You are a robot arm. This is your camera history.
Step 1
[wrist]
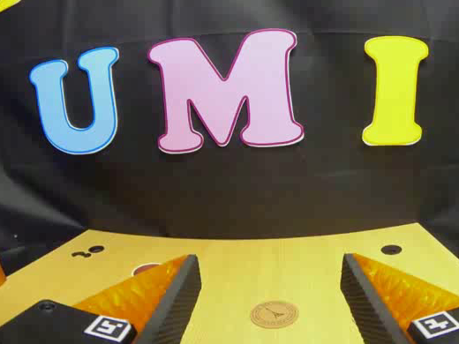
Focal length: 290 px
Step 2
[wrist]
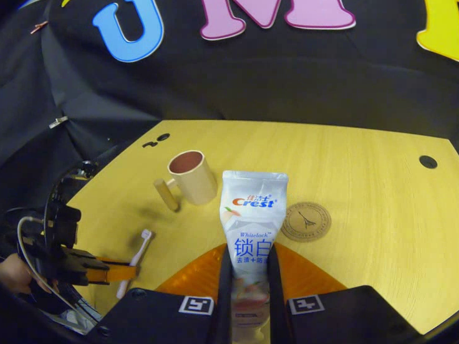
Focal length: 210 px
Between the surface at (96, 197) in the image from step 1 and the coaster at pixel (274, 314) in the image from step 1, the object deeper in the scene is the surface at (96, 197) in the image from step 1.
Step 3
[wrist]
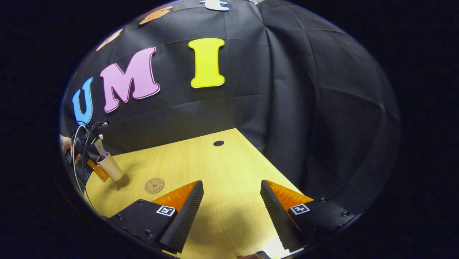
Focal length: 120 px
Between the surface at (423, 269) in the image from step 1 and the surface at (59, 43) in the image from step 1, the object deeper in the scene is the surface at (59, 43) in the image from step 1.
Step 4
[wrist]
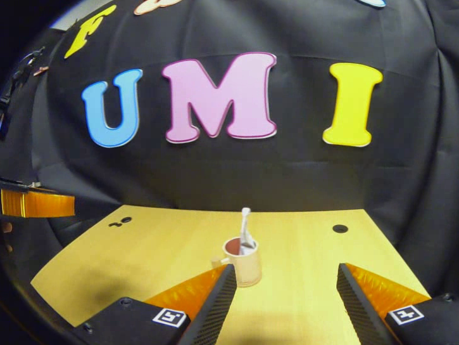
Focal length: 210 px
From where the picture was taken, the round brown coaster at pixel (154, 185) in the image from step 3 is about 30.4 centimeters away.
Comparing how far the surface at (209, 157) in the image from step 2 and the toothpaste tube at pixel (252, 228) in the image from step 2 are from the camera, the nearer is the toothpaste tube at pixel (252, 228) in the image from step 2.
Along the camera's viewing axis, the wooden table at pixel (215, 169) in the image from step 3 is 38.0 centimeters out.
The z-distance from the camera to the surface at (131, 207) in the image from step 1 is 82.9 centimeters.
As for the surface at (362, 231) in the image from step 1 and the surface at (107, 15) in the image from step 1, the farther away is the surface at (362, 231) in the image from step 1.
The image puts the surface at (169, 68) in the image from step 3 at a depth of 40.8 centimeters.
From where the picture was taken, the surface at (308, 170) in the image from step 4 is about 64.2 centimeters away.
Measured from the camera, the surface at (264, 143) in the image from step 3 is 72.2 centimeters away.
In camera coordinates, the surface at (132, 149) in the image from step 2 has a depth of 70.3 centimeters.
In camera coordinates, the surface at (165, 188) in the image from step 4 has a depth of 80.5 centimeters.
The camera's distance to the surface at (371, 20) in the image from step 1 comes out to 53.0 centimeters.
